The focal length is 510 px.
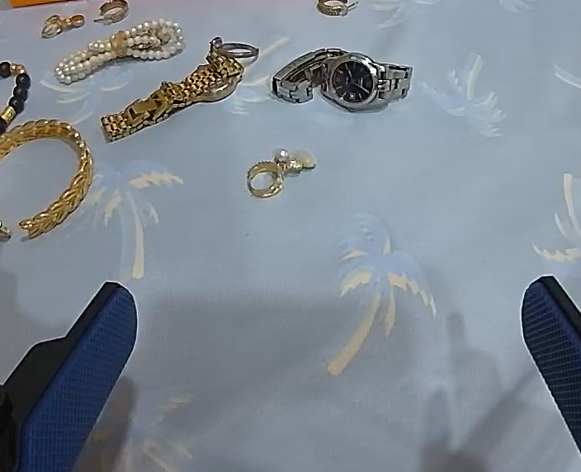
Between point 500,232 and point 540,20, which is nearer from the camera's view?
point 500,232

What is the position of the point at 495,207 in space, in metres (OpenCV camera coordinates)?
(0.081, -0.010, 0.191)

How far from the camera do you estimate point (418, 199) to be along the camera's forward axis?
0.636 ft

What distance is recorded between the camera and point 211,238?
188 mm

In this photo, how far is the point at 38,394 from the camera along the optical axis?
7.8 cm

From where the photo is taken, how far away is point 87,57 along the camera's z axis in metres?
0.235

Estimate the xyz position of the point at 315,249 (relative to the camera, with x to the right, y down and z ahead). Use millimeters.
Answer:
(9, 5, 185)

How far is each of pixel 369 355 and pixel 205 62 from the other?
15.6cm

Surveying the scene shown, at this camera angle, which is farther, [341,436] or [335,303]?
[335,303]

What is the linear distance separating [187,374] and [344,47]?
0.552 ft

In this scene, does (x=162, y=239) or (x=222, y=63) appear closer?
(x=162, y=239)

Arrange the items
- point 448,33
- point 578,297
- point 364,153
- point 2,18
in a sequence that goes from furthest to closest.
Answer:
point 2,18 → point 448,33 → point 364,153 → point 578,297

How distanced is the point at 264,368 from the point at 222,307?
0.026m

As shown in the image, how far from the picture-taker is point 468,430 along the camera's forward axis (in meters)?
0.150

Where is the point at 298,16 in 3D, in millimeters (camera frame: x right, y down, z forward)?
(3, -115, 252)

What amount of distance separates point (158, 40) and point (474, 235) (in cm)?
17.4

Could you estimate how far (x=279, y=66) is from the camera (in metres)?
0.232

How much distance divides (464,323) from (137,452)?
0.383 ft

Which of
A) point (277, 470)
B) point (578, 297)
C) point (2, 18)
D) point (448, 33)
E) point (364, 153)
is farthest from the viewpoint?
point (2, 18)

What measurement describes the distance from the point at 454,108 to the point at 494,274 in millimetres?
82

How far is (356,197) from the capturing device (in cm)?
19.5

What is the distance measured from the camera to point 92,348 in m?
0.096

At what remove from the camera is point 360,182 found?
0.199 meters
